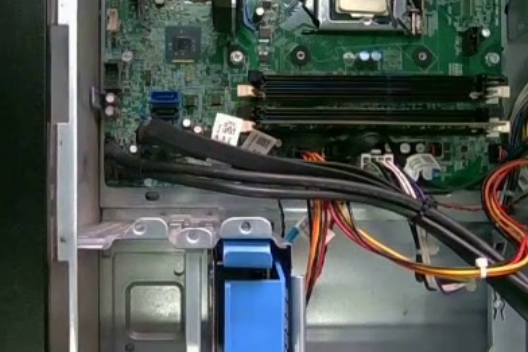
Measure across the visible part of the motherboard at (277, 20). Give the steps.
Physical size ≈ 24.3 cm
Edge pixels: (104, 20), (500, 20)
Apparent size = 500 - 104 = 396 px
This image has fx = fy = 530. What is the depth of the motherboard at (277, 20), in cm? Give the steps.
Distance = focal length * physical size / apparent size = 530 * 24.3 / 396 = 32.5 cm
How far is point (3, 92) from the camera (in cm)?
16.5
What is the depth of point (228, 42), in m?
0.323
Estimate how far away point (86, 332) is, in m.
0.299
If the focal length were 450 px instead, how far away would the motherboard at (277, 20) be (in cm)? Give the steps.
Distance = focal length * physical size / apparent size = 450 * 24.3 / 396 = 27.6 cm
